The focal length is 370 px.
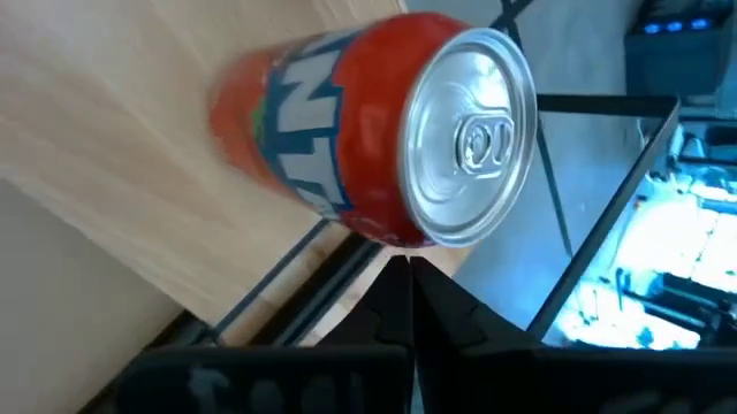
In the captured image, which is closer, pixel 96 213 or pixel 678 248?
pixel 96 213

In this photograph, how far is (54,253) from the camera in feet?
0.587

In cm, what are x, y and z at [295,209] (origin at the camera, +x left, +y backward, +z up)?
(4.5, -21.0, -0.1)

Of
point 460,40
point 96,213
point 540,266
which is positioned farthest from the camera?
point 540,266

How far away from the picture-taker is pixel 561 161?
2.275 m

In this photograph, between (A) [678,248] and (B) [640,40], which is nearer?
(B) [640,40]

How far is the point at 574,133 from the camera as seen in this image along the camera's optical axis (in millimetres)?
2292

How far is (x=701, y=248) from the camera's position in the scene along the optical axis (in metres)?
3.486

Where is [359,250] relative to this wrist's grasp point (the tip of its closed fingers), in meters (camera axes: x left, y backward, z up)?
(0.022, -0.167, -0.013)

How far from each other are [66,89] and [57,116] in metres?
0.011

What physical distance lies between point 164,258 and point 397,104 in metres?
0.138

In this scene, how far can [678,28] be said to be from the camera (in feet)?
7.974

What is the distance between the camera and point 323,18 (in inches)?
7.55

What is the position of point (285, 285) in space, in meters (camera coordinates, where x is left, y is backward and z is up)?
(0.058, -0.240, -0.050)

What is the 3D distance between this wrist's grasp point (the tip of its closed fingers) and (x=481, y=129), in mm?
48

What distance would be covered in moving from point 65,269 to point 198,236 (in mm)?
72

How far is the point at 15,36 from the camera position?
0.408 feet

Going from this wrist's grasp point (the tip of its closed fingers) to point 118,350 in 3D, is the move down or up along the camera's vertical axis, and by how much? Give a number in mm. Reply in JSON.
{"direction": "down", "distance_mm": 61}

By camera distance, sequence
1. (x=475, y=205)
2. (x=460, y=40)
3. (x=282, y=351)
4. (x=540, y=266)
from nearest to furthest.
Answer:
(x=282, y=351) → (x=460, y=40) → (x=475, y=205) → (x=540, y=266)

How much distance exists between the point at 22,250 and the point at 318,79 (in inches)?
6.65

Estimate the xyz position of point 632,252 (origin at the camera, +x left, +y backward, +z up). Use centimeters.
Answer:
(-258.1, -370.2, -44.6)

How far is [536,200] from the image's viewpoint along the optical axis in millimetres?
2108

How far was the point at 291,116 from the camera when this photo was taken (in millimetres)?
120

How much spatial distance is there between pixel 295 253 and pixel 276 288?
0.025 m

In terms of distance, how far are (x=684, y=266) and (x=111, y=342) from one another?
14.768 feet

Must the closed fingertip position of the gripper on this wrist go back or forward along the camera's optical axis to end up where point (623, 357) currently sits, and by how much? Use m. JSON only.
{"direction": "back", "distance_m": 0.074}

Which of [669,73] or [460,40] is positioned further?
[669,73]
